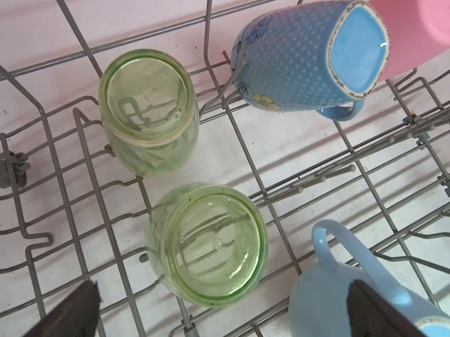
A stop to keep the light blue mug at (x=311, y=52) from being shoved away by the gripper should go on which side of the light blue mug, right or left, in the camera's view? Right.
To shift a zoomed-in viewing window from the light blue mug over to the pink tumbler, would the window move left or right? Right.
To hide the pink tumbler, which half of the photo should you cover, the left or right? Right.
